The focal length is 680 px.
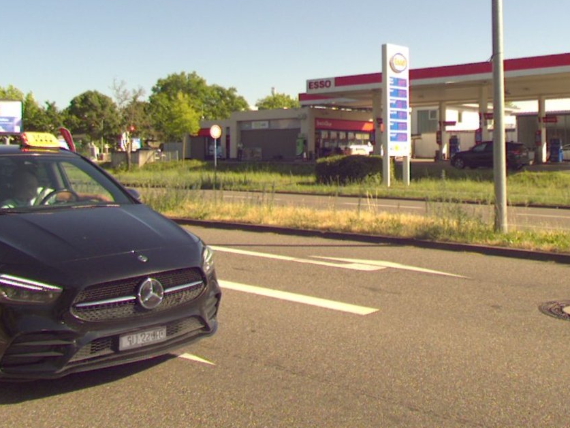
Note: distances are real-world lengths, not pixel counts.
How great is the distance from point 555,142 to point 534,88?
5840mm

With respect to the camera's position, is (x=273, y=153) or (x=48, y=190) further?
(x=273, y=153)

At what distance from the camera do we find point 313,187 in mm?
33401

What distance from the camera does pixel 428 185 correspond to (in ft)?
97.8

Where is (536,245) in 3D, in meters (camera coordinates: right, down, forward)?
(3.33, 0.40, 8.96)

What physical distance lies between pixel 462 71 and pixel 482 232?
29240 millimetres

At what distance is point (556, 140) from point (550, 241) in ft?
132

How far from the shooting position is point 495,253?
29.7 ft

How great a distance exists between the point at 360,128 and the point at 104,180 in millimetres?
54841

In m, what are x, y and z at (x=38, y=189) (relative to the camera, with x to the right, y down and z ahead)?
(-2.26, -0.22, 6.35)

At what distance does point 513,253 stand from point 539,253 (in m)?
0.35

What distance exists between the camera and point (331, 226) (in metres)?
11.2

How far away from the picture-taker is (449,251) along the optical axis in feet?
31.1

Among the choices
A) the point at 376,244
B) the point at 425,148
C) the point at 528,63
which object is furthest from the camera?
the point at 425,148

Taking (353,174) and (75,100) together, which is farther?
(75,100)

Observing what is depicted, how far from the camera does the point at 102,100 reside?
72666 millimetres

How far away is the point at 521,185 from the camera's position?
31288 mm

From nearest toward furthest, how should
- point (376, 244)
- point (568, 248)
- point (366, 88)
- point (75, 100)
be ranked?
1. point (568, 248)
2. point (376, 244)
3. point (366, 88)
4. point (75, 100)

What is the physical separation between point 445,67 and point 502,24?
1163 inches

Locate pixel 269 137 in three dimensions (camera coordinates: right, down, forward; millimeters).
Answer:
(-1313, -6400, 57893)

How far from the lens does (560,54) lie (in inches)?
1309

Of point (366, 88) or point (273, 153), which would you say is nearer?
point (366, 88)

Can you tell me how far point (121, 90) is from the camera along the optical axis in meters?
46.4
